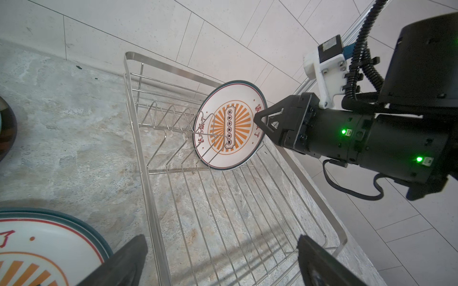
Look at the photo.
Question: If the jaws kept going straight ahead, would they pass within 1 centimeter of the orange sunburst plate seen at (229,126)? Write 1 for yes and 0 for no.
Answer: 0

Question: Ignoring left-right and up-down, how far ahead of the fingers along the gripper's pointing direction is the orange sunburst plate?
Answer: 26.2 centimeters.

